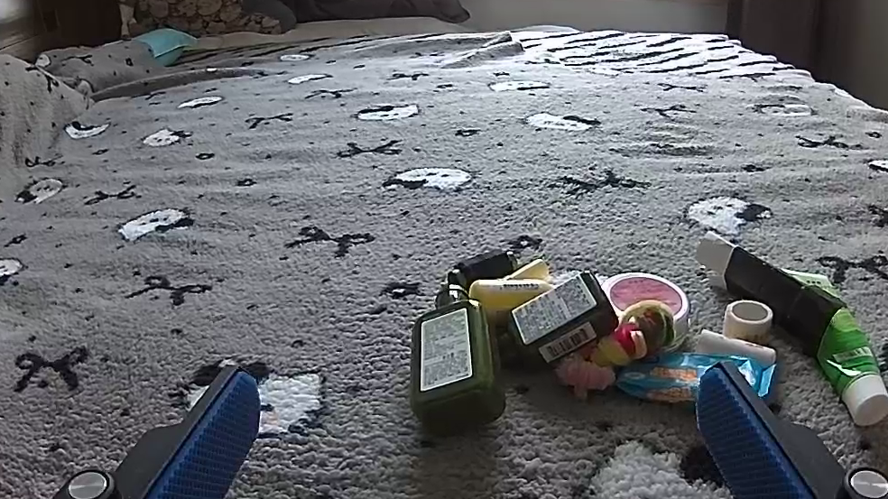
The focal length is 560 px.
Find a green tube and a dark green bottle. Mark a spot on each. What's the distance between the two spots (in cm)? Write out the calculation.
Green tube: pixel (843, 356), depth ≈ 30.1 cm
Dark green bottle: pixel (457, 392), depth ≈ 28.2 cm
Offset across the image ≈ 25.0 cm
Depth offset = 30.1 - 28.2 = 1.9 cm
Total distance = √(offset across the image² + depth offset²) = √(25.0² + 1.9²) = 25.1 cm
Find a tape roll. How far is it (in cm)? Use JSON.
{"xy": [748, 319], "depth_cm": 35.4}
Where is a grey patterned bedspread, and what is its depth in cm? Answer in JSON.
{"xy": [11, 263], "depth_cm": 45.1}
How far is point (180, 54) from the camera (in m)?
1.30
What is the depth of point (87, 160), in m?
0.72
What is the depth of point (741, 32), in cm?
170.1
